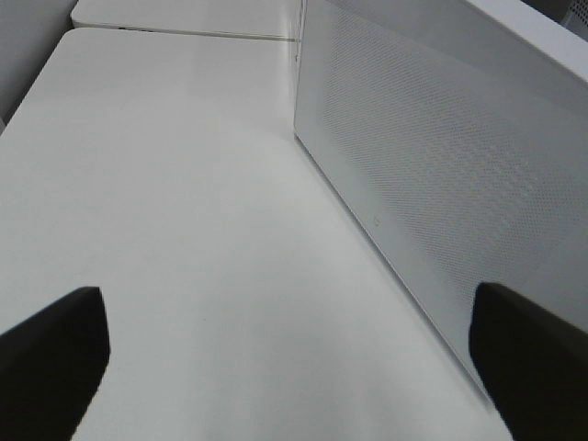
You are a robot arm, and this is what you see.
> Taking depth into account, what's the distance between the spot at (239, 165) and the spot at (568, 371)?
429 mm
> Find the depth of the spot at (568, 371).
84 mm
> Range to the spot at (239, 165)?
494 mm
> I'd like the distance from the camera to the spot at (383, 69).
334 mm
